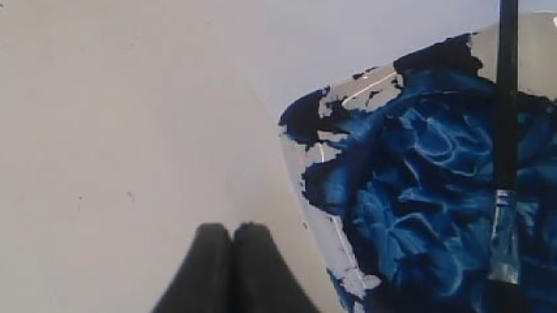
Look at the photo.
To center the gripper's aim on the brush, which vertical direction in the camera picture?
down
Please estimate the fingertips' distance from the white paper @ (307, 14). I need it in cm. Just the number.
37.0
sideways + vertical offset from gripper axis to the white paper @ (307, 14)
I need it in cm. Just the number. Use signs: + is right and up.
(6.1, -3.5)
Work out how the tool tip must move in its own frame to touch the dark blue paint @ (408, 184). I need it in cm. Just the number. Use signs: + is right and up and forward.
(11.0, -11.0, 24.1)
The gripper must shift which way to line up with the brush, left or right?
right
